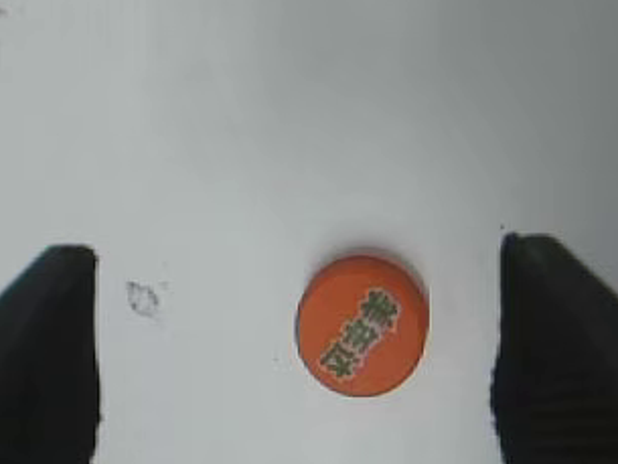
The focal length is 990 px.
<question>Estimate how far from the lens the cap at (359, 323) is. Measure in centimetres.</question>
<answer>21.9 centimetres</answer>
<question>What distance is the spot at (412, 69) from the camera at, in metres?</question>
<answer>0.215 metres</answer>
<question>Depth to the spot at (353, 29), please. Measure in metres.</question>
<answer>0.215 metres</answer>
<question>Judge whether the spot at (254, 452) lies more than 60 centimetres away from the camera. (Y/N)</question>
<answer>N</answer>
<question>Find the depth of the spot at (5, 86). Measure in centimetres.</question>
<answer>23.0 centimetres</answer>
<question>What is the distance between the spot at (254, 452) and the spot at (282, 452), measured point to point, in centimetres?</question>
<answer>0.7 centimetres</answer>
